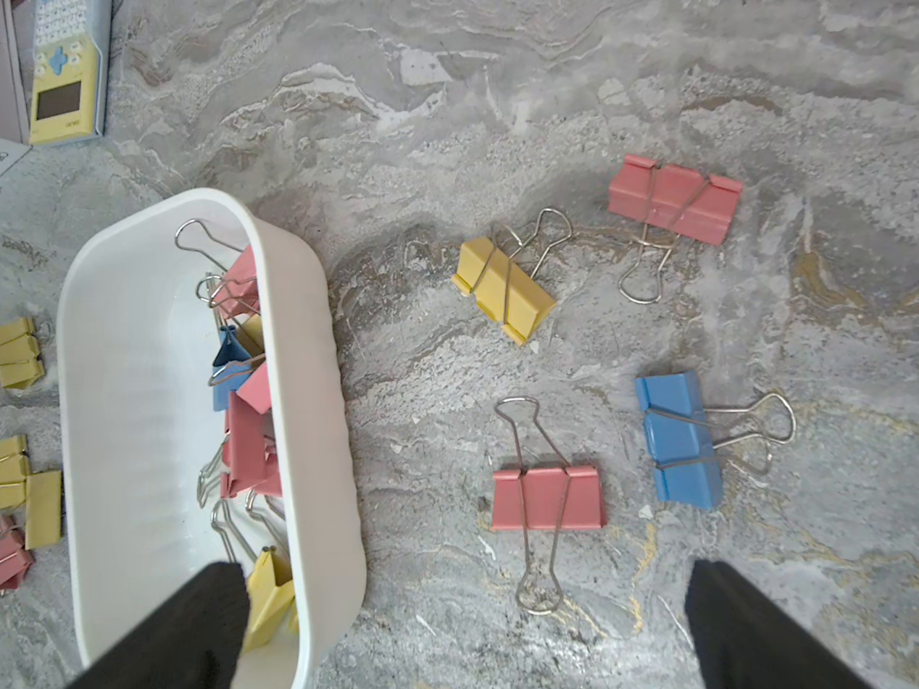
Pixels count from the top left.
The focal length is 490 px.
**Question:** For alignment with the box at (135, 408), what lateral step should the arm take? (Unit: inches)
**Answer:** 8.5 in left, roughly.

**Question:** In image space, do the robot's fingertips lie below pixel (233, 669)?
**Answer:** No.

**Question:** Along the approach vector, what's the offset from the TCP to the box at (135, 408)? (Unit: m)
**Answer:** Close to 0.188 m.

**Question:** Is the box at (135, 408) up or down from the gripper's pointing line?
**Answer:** It's down.

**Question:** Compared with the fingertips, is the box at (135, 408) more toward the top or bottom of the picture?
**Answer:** The box at (135, 408) is closer to the top edge than the fingertips.

